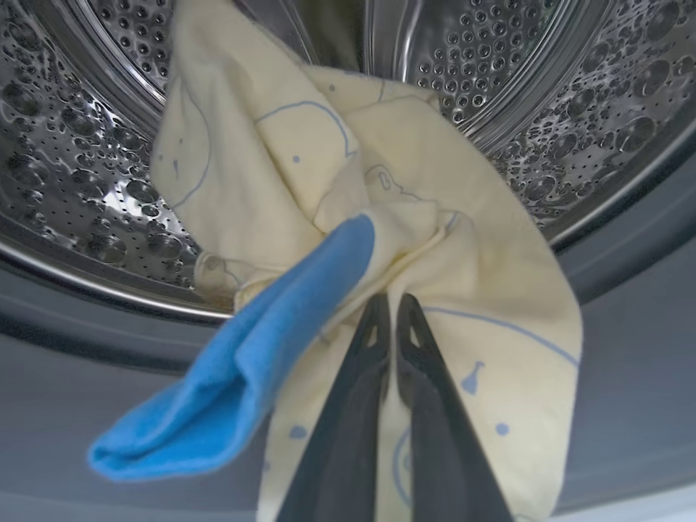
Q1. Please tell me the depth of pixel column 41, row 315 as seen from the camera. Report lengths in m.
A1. About 0.153 metres.

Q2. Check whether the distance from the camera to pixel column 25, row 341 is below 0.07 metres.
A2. No.

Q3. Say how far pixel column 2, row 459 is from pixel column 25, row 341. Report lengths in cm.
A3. About 4.4 centimetres.

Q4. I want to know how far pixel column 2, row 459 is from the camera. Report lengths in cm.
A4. About 11.6 centimetres.

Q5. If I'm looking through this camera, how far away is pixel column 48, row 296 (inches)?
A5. About 6.3 inches.

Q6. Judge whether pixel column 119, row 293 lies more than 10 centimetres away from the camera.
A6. Yes.

